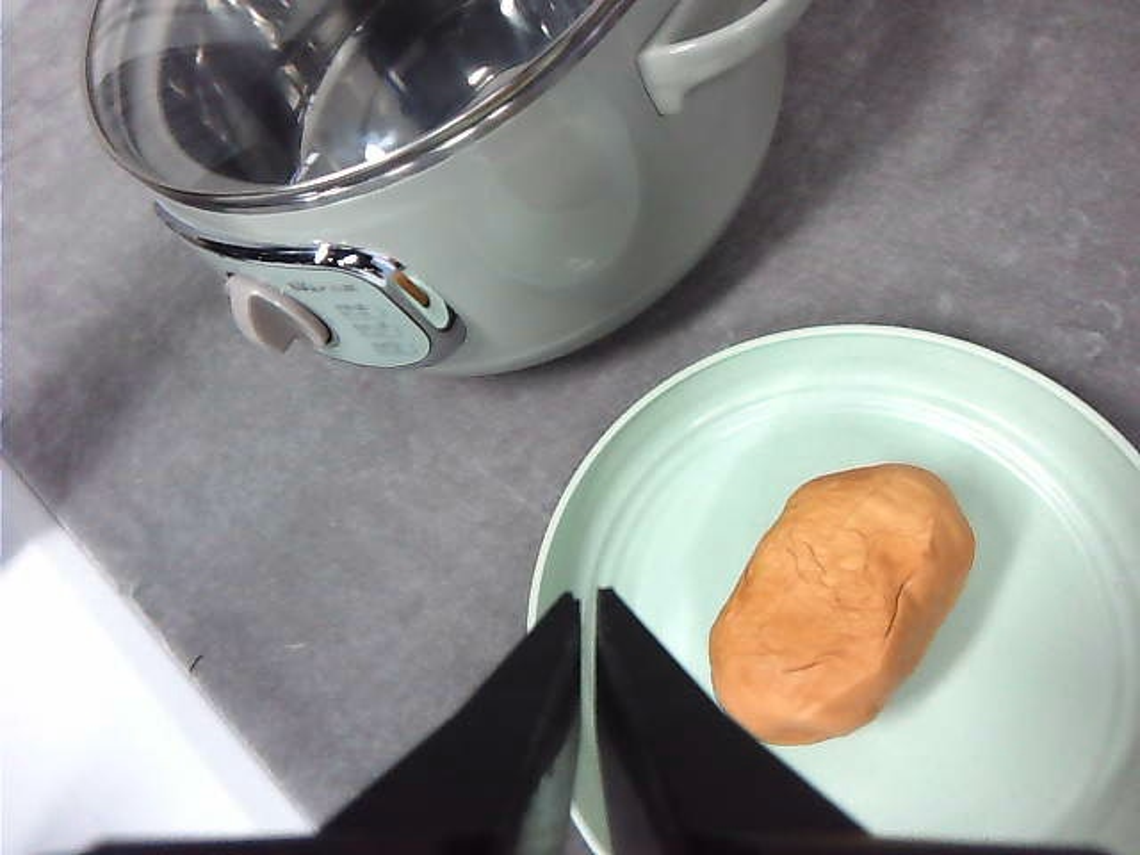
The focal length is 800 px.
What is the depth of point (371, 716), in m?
0.315
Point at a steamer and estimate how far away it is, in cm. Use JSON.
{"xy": [537, 214], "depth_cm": 24.8}
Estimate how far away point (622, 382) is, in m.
0.332
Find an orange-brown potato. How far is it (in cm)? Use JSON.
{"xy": [841, 601], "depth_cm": 21.7}
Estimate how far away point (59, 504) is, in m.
0.418
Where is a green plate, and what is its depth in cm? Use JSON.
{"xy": [713, 464], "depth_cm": 29.9}
